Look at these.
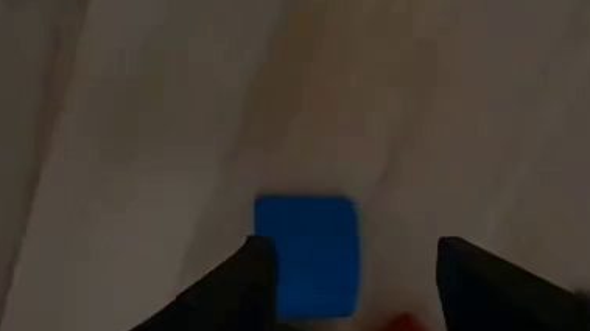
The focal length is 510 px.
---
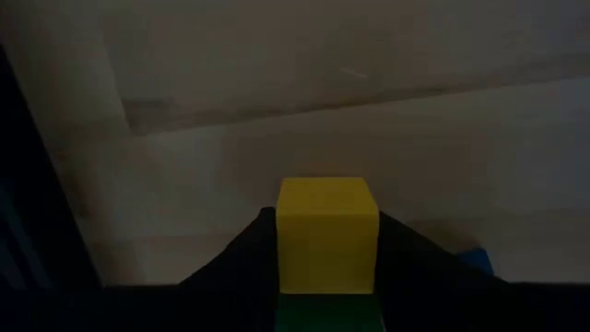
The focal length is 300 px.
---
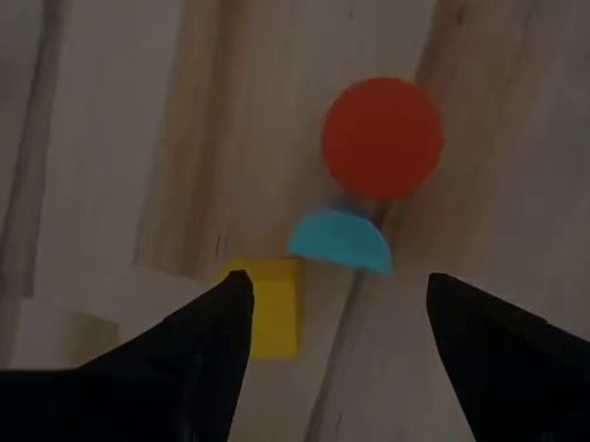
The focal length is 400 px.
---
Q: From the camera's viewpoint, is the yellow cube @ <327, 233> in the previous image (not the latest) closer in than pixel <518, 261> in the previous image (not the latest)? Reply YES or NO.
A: YES.
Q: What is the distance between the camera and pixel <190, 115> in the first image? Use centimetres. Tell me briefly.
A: Close to 14.6 centimeters.
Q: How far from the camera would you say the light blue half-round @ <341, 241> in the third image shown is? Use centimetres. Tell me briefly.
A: Looks like 13.5 centimeters.
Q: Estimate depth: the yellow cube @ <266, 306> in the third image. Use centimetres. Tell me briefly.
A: Close to 14.0 centimeters.
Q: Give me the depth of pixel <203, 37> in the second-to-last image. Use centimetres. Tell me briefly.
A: Around 10.6 centimeters.
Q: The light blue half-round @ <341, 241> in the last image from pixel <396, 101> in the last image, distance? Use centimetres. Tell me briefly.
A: Around 5.5 centimeters, point to point.
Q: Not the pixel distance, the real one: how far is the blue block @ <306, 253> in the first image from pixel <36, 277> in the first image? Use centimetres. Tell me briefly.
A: It comes to 8.5 centimeters.
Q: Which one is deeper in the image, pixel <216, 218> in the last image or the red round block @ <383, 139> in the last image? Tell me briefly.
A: Pixel <216, 218> in the last image is the farther one.
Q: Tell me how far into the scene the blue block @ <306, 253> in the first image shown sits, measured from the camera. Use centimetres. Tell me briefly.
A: Somewhere near 14.0 centimeters.
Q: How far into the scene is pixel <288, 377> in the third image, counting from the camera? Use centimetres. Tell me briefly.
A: The depth is 17.8 centimeters.
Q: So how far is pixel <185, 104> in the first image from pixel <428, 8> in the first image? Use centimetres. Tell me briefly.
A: It's about 7.5 centimeters.
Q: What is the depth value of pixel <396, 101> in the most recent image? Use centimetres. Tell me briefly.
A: 9.5 centimeters from the camera.
